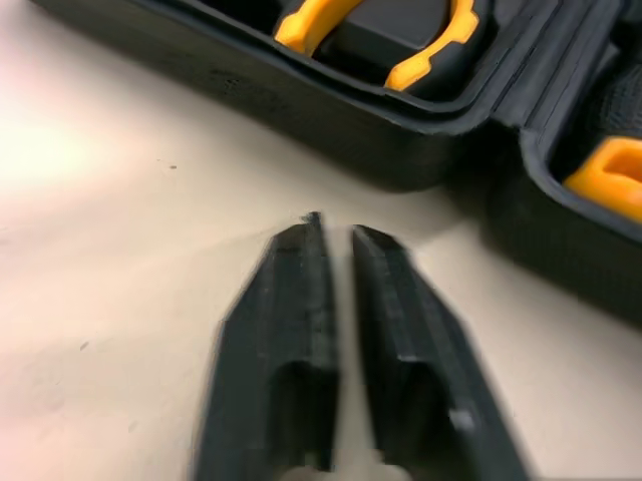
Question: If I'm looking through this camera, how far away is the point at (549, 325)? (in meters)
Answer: 0.094 m.

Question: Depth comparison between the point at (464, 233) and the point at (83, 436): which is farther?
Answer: The point at (464, 233).

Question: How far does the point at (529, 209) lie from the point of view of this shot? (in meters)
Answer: 0.086 m.

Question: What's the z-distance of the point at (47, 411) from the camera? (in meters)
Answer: 0.087 m.

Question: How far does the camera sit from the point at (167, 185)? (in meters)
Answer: 0.116 m.

